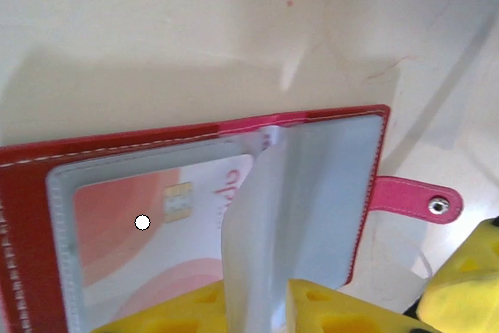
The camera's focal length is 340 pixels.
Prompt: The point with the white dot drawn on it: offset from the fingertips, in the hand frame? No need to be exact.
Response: Left: 3 cm, up: 2 cm, forward: 1 cm.

